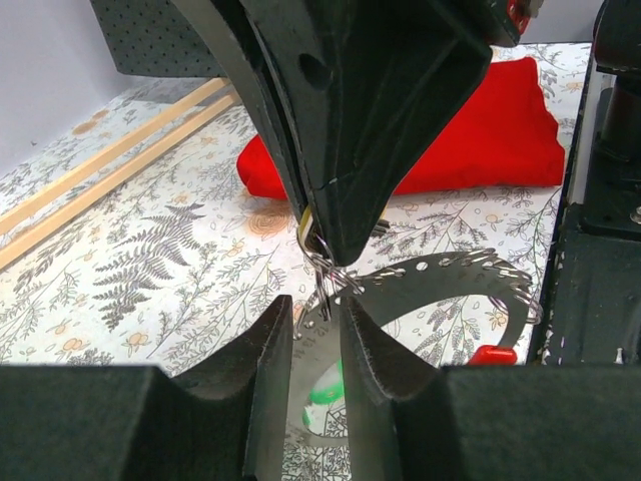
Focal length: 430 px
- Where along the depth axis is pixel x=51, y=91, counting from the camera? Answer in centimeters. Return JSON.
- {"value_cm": 67.4}
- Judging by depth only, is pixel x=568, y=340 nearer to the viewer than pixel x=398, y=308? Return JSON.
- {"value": false}
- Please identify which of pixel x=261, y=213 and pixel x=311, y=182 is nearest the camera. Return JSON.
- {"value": "pixel x=311, y=182"}
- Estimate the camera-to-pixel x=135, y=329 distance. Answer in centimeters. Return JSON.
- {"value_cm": 34.3}
